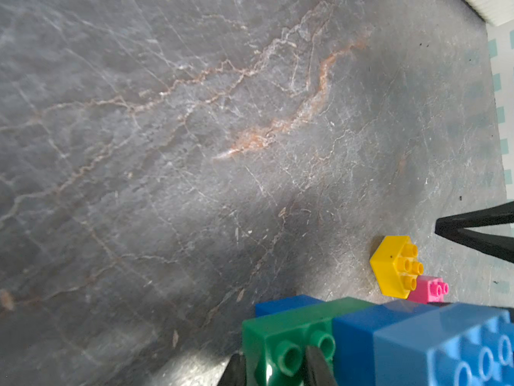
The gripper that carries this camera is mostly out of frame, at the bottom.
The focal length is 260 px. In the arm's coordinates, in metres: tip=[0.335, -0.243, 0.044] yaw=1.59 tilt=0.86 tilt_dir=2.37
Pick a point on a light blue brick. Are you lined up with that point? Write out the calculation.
Light blue brick: pixel (449, 378)
Where the gripper would land, going straight down: (271, 369)
Error right in the picture ≈ 0.026 m
Error up in the picture ≈ 0.006 m, after correcting for the viewing angle (in raw pixels, the point is below the landing spot)
Picture right, in the arm's axes = (cos(yaw), sin(yaw)) = (cos(1.59), sin(1.59)) = (-0.019, 1.000)
Picture up, in the arm's axes = (-sin(yaw), cos(yaw)) = (-1.000, -0.019)
Move = error right × picture right + error up × picture up = 0.026 × (-0.019, 1.000) + 0.006 × (-1.000, -0.019) = (-0.006, 0.026) m
New position = tip + move = (0.335, -0.243) + (-0.006, 0.026) = (0.329, -0.217) m
Distance to move = √((-0.006)² + 0.026²) = 0.027 m
Lined up (within 0.02 m)? 0.027 ≥ 0.02, so no
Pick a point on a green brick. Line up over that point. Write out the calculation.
Green brick: pixel (282, 358)
Where the gripper would land, going straight down: (271, 369)
Error right in the picture ≈ -0.003 m
Error up in the picture ≈ 0.007 m
Picture right, in the arm's axes = (cos(yaw), sin(yaw)) = (cos(1.59), sin(1.59)) = (-0.019, 1.000)
Picture up, in the arm's axes = (-sin(yaw), cos(yaw)) = (-1.000, -0.019)
Move = error right × picture right + error up × picture up = -0.003 × (-0.019, 1.000) + 0.007 × (-1.000, -0.019) = (-0.007, -0.003) m
New position = tip + move = (0.335, -0.243) + (-0.007, -0.003) = (0.328, -0.246) m
Distance to move = √((-0.007)² + (-0.003)²) = 0.008 m
Already lined up (within 0.02 m)? 0.008 < 0.02, so yes
